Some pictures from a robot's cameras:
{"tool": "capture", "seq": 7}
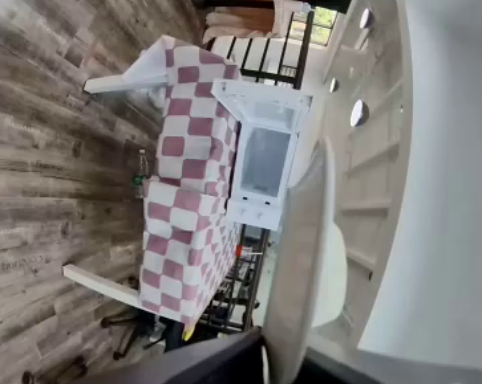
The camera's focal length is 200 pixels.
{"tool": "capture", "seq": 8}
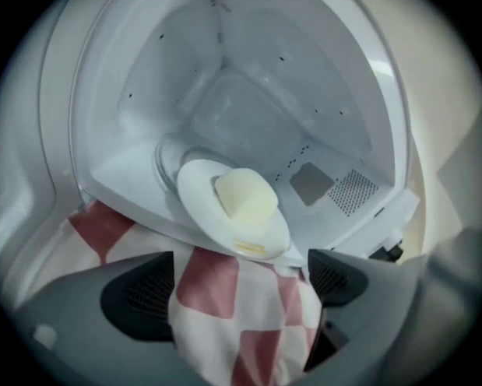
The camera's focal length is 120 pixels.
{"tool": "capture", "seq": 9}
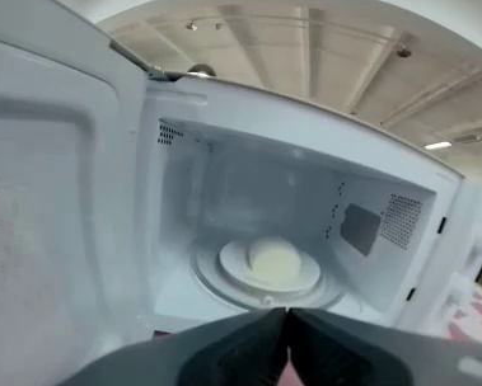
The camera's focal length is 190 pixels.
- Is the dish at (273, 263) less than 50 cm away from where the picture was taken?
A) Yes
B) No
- A) Yes
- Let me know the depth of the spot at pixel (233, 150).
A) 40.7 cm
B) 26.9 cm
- A) 40.7 cm
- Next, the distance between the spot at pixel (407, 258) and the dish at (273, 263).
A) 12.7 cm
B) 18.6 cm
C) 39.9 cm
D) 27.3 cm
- B) 18.6 cm
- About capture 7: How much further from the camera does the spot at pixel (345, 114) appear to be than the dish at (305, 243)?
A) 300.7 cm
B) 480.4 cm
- B) 480.4 cm
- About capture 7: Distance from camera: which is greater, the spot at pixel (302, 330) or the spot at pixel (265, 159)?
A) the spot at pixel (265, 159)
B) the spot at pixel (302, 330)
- A) the spot at pixel (265, 159)
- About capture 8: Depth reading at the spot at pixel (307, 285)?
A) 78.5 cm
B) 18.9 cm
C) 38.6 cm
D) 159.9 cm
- B) 18.9 cm
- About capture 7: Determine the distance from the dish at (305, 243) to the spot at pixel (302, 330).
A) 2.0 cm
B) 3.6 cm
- B) 3.6 cm
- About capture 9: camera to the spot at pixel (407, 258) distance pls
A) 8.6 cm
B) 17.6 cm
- B) 17.6 cm
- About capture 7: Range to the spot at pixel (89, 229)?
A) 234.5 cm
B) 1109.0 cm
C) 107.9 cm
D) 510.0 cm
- C) 107.9 cm
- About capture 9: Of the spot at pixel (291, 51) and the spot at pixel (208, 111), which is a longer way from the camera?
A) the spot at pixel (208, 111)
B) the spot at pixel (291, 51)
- B) the spot at pixel (291, 51)
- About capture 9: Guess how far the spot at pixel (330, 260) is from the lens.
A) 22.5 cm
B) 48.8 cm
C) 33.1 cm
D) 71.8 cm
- C) 33.1 cm
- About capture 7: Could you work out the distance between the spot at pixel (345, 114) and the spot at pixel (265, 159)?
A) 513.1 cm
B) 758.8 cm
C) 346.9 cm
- A) 513.1 cm
